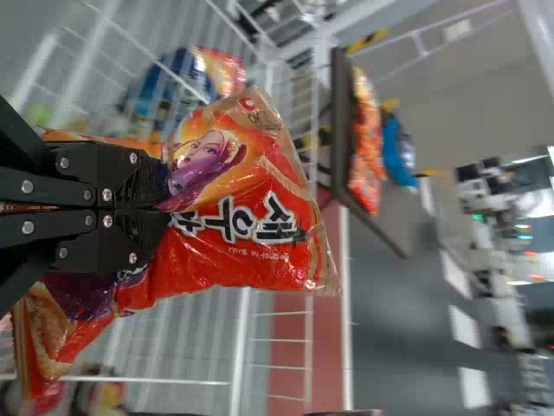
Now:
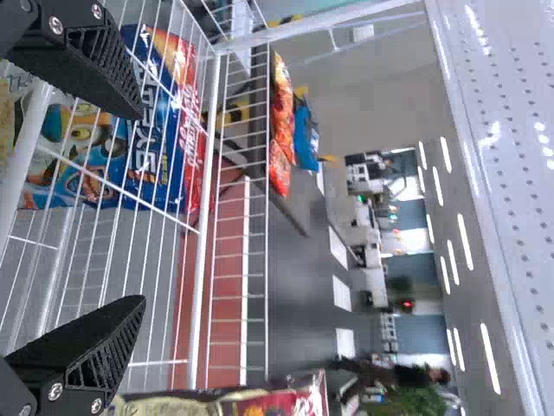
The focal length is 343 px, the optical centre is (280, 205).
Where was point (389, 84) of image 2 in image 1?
[492, 80]
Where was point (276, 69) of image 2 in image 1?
[355, 84]
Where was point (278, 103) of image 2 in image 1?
[359, 117]
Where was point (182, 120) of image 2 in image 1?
hidden
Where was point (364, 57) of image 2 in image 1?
[459, 56]
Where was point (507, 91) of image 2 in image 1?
out of view
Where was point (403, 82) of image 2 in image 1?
[512, 75]
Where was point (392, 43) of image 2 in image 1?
[492, 34]
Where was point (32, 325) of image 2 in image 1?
[104, 337]
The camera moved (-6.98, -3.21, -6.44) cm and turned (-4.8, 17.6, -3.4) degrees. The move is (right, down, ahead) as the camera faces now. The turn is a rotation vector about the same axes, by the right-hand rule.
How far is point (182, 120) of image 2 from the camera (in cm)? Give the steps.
In image 1: hidden, so can't triangulate
Estimated depth ~ 49.6 cm
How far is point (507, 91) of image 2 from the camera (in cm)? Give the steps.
In image 1: out of view, so can't triangulate
Estimated depth ~ 40.2 cm
